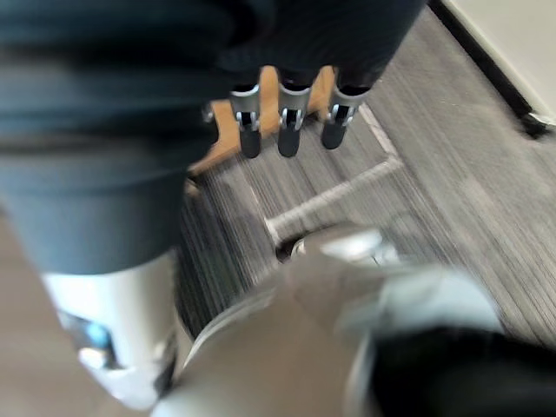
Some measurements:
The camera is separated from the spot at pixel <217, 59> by 5.5 cm.
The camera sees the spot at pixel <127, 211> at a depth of 5.9 cm.
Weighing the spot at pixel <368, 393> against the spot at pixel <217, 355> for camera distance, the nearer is the spot at pixel <368, 393>.
